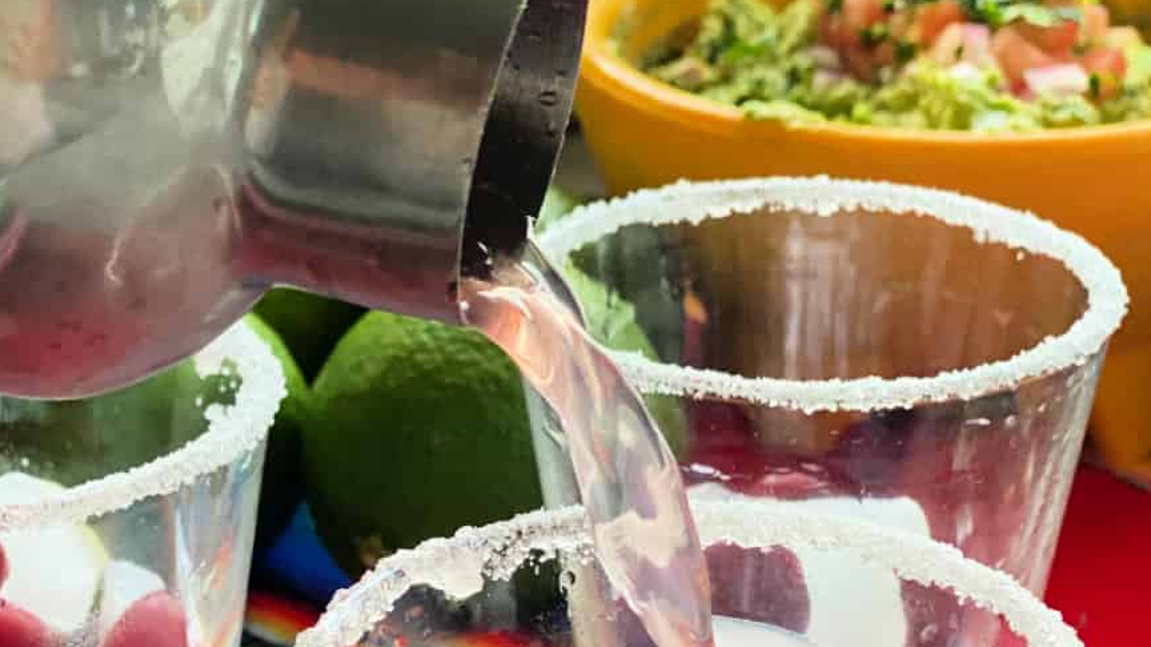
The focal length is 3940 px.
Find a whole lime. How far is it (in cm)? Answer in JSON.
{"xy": [413, 439], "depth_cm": 57.5}
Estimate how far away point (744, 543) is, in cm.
46.2
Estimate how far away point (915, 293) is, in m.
0.549
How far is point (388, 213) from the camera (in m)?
0.379
